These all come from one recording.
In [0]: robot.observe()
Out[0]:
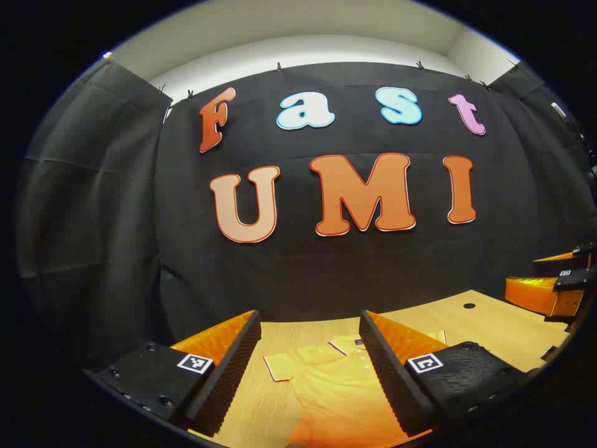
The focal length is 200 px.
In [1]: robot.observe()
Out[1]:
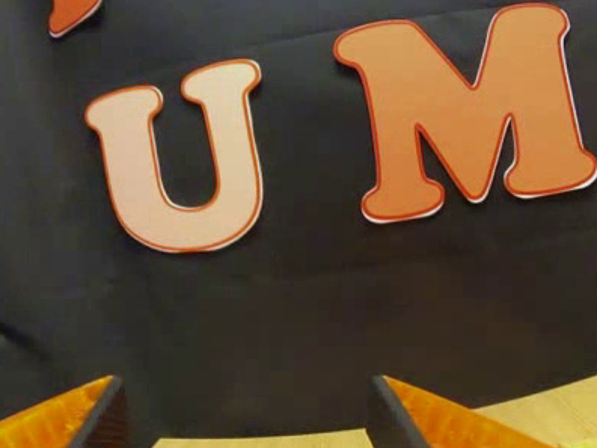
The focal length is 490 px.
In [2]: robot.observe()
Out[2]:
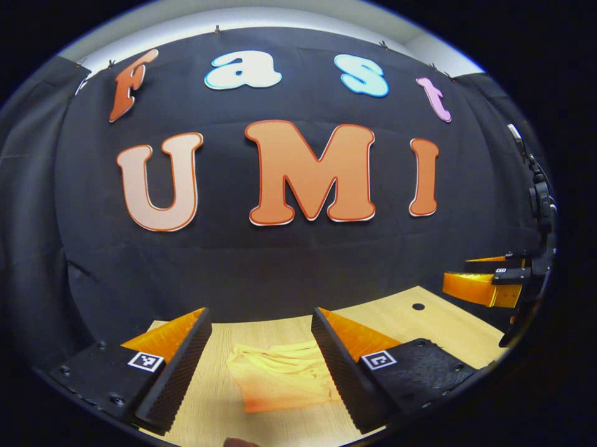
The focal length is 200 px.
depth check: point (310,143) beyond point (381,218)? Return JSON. {"result": false}
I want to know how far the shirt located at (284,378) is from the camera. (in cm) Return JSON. {"result_cm": 35.4}
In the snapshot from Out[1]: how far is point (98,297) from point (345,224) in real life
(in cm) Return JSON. {"result_cm": 43.7}
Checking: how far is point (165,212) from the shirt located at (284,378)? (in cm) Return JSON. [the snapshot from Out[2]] {"result_cm": 56.1}
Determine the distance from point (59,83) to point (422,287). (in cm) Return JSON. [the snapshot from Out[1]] {"result_cm": 73.8}
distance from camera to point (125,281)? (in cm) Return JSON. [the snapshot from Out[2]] {"result_cm": 38.2}
